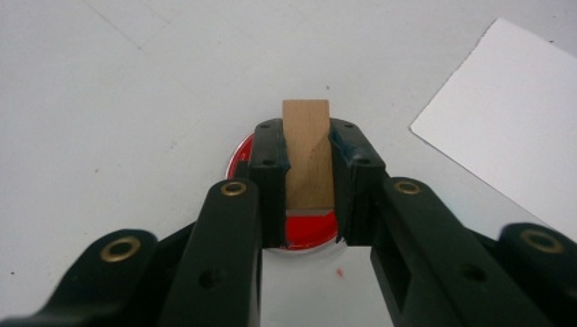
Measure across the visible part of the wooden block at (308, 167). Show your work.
Actual size ~ 3.9 cm
Endpoints: (306, 99), (310, 209)
Size in pixels = sqrt((310 - 306)**2 + (209 - 99)**2) = 110 px
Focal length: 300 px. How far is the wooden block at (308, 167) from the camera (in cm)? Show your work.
Distance from the camera = focal length * actual size / size in pixels = 300 * 3.9 / 110 = 10.6 cm
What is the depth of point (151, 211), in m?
0.183
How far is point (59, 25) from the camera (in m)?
0.238
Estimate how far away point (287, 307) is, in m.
0.160
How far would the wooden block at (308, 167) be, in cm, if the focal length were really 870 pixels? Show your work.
Distance from the camera = focal length * actual size / size in pixels = 870 * 3.9 / 110 = 30.8 cm
